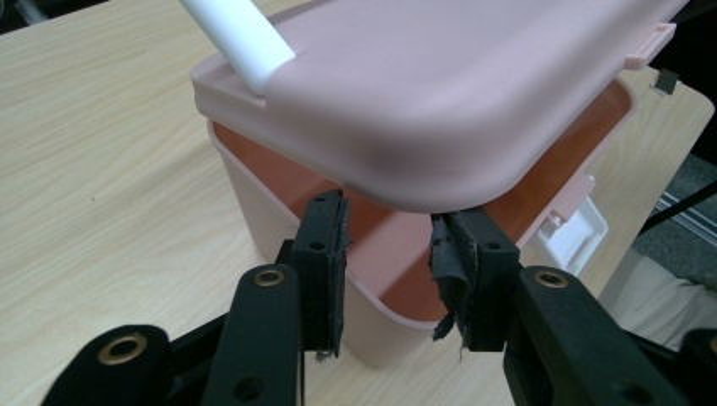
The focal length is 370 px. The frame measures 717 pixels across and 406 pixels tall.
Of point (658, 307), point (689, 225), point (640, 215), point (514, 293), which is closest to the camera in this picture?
point (514, 293)

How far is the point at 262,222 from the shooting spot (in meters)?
0.207

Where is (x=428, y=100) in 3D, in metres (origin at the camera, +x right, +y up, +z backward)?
(0.015, 0.022, -0.080)

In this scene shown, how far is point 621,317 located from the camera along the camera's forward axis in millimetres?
356

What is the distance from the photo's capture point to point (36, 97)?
1.143ft

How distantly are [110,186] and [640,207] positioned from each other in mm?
472

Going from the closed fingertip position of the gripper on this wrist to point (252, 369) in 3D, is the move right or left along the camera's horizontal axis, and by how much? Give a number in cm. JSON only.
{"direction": "left", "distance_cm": 2.4}

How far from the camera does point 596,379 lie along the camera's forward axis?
0.047 meters

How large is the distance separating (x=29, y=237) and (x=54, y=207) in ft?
0.092

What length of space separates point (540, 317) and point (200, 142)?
335mm

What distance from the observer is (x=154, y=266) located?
0.271 m

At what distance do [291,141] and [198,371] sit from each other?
0.065 metres

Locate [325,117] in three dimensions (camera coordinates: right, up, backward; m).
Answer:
(-0.008, 0.021, -0.090)

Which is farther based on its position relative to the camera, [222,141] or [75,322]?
[75,322]

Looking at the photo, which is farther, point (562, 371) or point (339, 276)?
point (339, 276)

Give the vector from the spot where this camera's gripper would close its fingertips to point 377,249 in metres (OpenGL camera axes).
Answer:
(0.006, -0.029, -0.176)

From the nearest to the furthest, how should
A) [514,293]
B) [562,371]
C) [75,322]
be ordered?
1. [562,371]
2. [514,293]
3. [75,322]

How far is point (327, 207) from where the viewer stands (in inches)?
3.71

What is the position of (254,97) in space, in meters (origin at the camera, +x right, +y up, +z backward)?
(-0.032, 0.033, -0.114)

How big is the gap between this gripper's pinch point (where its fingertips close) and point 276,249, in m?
0.131

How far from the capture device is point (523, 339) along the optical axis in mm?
68

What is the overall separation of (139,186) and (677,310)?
1.703 feet

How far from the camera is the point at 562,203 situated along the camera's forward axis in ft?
0.561

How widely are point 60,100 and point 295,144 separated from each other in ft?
1.214

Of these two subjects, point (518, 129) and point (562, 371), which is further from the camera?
point (518, 129)

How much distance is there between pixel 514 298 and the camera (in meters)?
0.071

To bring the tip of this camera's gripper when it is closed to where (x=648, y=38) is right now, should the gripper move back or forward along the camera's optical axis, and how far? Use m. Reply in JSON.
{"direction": "forward", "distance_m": 0.047}
